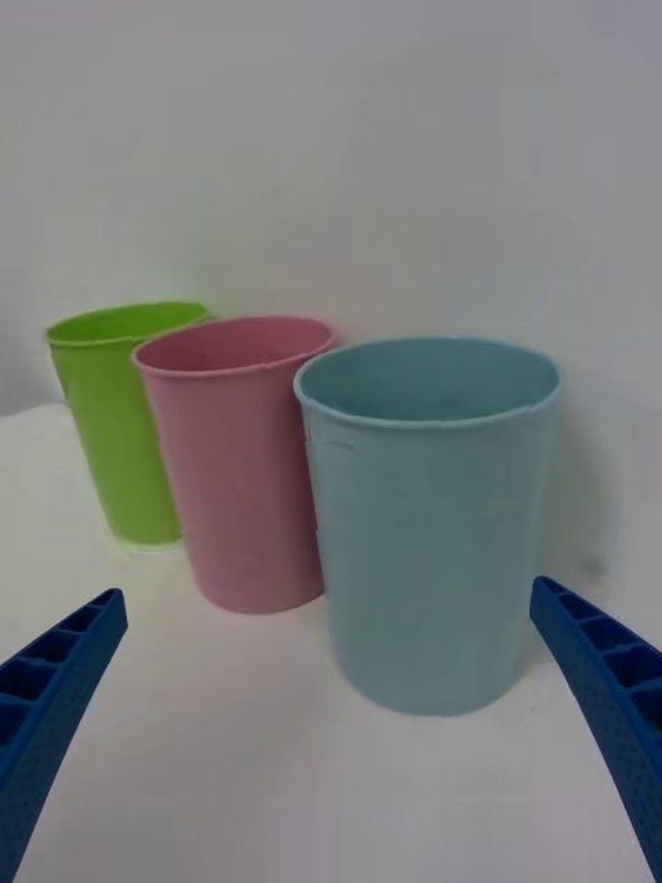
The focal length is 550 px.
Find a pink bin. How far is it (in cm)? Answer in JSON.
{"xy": [228, 421], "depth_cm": 38.5}
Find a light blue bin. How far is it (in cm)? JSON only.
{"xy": [428, 489], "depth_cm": 28.5}
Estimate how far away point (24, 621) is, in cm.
47.9
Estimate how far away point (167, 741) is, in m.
0.364
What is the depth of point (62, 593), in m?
0.510
